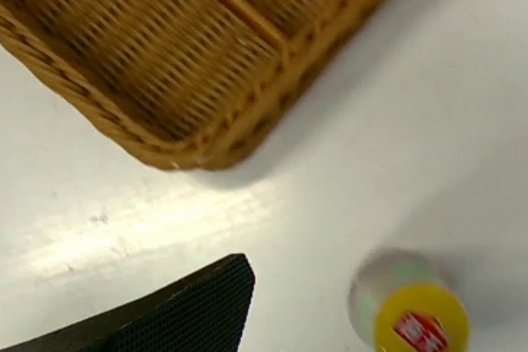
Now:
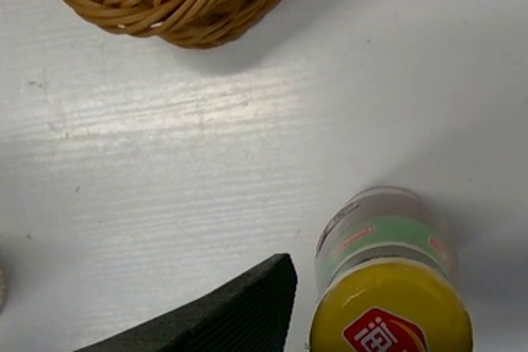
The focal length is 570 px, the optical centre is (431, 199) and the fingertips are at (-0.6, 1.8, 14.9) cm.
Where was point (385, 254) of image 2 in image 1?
[406, 284]
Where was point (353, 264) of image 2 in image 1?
[384, 296]
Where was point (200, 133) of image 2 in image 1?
[232, 235]
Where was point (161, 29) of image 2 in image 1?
[205, 163]
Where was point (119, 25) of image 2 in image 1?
[173, 164]
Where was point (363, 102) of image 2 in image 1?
[356, 188]
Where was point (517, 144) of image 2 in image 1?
[481, 199]
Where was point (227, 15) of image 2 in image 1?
[244, 142]
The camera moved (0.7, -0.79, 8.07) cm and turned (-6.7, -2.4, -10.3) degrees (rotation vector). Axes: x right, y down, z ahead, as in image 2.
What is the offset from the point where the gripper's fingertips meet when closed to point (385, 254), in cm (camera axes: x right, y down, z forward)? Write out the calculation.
In image 1: (406, 284)
Lens distortion: small
Without the rotation = (406, 284) rotated by (6.7, 2.4, 10.3) degrees = (421, 213)
Parallax in y = 213 - 254 = -41 px
Pixels from centre = 213 - 199 = 14 px
Depth = (focal length * move down - pixels from centre * move ahead) / parallax = (570 * (-0.79) - 14 * 8.07) / (-41) = (-450.3 - 112.98) / (-41) = -563.28 / (-41) = 13.7 cm
Right of the camera = (x - centre x) * depth / focal length = (385 - 431) * 13.7 / 570 = -1.1 cm
Down from the camera = (y - centre y) * depth / focal length = (254 - 199) * 13.7 / 570 = 1.3 cm
Offset = (right, down, depth) - fingertips = (-1.1, 1.3, 13.7) - (-0.6, 1.8, 14.9) = (-0.5, -0.5, -1.2) cm
Between the fingers? maybe
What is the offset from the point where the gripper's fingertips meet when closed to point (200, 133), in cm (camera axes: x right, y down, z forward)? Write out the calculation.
In image 1: (232, 235)
Lens distortion: small
Without the rotation = (232, 235) rotated by (6.7, 2.4, 10.3) degrees = (261, 135)
Parallax in x = 261 - 200 = 61 px
Pixels from centre = 261 - 431 = -170 px
Depth = (focal length * move right - pixels from centre * move ahead) / parallax = (570 * 0.7 - (-170) * 8.07) / 61 = (399 - (-1371.9)) / 61 = 1770.9 / 61 = 29.0 cm
Right of the camera = (x - centre x) * depth / focal length = (200 - 431) * 29.0 / 570 = -11.8 cm
Down from the camera = (y - centre y) * depth / focal length = (133 - 199) * 29.0 / 570 = -3.4 cm
Offset = (right, down, depth) - fingertips = (-11.8, -3.4, 29.0) - (-0.6, 1.8, 14.9) = (-11.2, -5.2, 14.1) cm
Between the fingers? no
